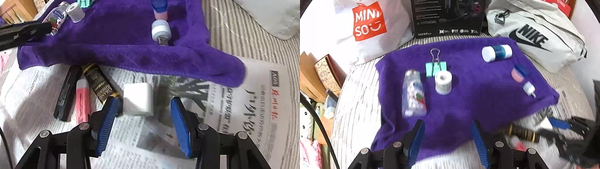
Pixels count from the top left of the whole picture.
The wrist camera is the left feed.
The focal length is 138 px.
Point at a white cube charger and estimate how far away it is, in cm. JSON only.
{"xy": [138, 100], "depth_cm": 11.0}
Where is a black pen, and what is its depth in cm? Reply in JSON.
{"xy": [66, 93], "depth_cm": 15.5}
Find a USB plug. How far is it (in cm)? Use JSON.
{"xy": [162, 33], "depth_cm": 15.4}
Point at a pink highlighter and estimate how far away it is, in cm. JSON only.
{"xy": [82, 100], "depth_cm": 14.4}
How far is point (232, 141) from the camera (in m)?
0.060
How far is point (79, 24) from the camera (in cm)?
23.2
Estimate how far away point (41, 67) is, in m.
0.207
